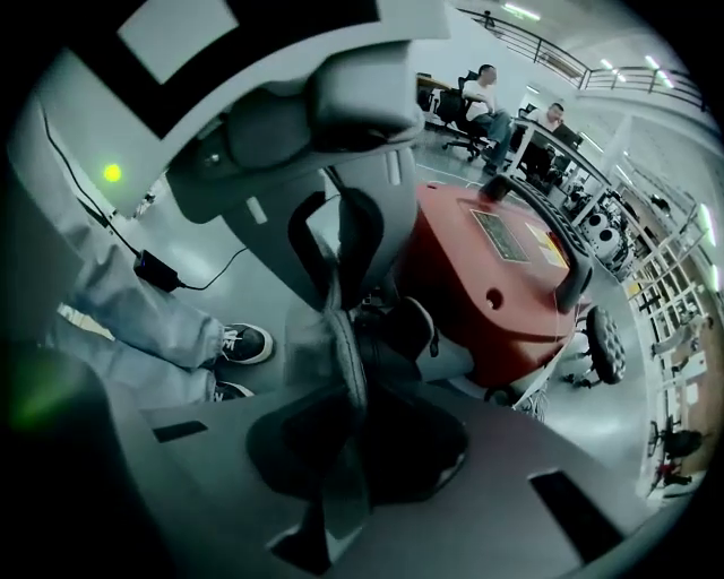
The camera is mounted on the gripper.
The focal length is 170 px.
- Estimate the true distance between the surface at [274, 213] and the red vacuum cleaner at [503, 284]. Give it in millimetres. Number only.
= 165
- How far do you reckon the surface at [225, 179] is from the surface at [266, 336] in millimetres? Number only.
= 455
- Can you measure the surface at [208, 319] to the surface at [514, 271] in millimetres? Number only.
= 621
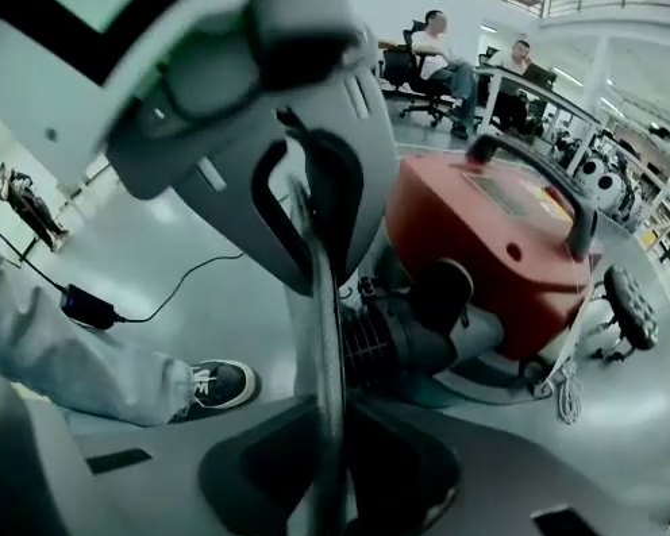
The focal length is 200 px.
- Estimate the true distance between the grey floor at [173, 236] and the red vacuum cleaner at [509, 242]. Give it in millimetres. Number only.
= 1060
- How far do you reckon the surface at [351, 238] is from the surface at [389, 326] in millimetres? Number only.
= 63
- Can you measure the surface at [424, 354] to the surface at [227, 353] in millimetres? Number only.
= 499
